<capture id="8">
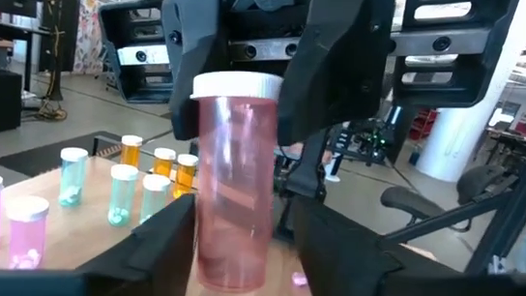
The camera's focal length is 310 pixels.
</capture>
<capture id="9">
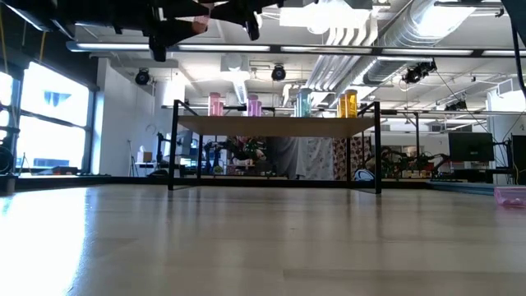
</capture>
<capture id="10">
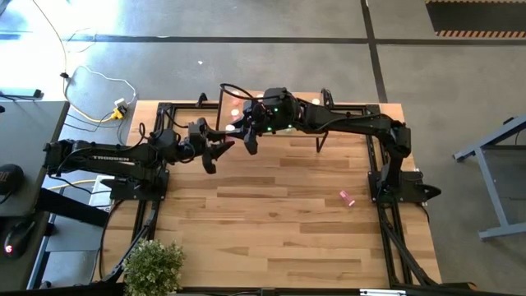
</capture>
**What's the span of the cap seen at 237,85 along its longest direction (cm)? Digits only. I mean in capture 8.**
2.8

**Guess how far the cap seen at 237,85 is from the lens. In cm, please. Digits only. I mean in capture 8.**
9.5

